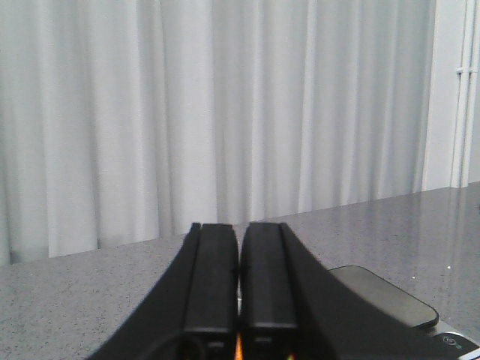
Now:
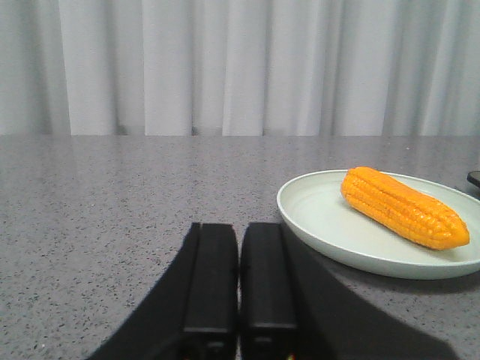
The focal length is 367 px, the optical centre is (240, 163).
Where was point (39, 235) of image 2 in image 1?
out of view
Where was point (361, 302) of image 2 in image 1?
on the gripper
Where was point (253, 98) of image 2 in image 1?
[82, 213]
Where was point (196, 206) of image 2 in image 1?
out of view
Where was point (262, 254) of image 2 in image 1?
on the gripper
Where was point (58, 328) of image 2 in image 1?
out of view
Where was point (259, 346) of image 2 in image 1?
on the gripper
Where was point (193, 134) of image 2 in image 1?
[12, 260]
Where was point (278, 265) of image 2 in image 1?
on the gripper
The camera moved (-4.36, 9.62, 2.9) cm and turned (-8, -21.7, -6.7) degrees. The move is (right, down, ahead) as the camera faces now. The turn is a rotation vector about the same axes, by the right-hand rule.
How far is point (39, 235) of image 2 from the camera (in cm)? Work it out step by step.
Same point in image 1: out of view, so can't triangulate
Estimated depth ≈ 34.2 cm
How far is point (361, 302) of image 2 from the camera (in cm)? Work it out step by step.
Same point in image 1: it moves with the camera, so can't triangulate
Estimated depth ≈ 7.3 cm
